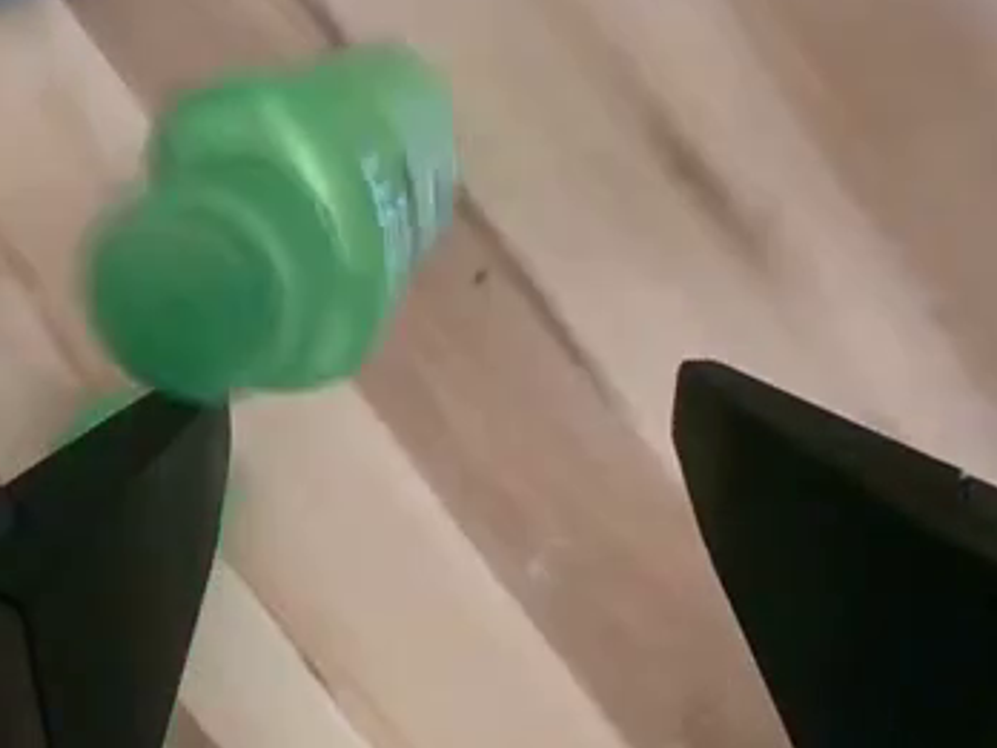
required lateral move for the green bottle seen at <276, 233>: left
